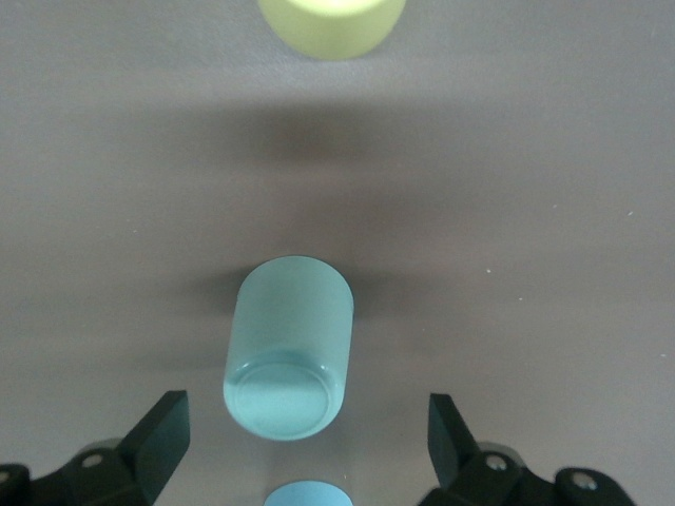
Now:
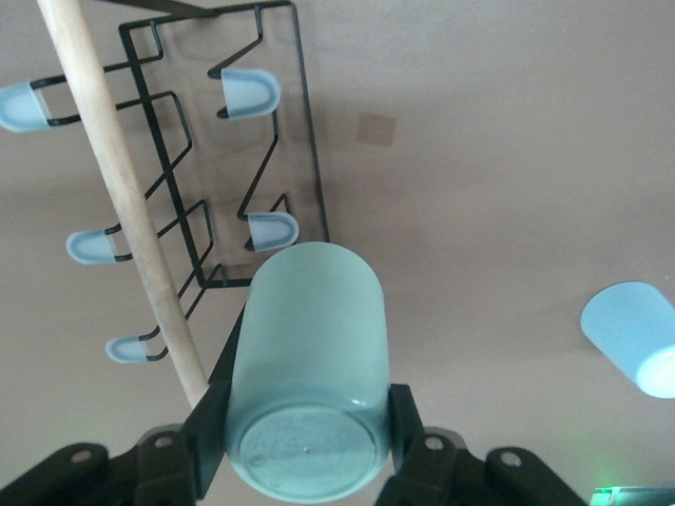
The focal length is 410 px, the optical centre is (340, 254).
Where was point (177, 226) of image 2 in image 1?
out of view
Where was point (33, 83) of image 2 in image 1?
out of view
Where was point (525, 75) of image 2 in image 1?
[105, 276]
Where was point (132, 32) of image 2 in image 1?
out of view
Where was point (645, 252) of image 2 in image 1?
[313, 456]
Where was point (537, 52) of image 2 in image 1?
[110, 254]
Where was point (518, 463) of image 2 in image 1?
on the gripper
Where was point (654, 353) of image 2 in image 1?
out of view
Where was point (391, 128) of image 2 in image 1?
out of view
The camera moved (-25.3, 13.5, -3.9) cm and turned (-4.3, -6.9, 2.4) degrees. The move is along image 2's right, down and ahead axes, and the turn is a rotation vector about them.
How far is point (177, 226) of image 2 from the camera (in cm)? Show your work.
Same point in image 1: out of view, so can't triangulate
Depth ≈ 37.4 cm
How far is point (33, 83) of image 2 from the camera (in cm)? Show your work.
Same point in image 1: out of view, so can't triangulate
Depth ≈ 18.2 cm
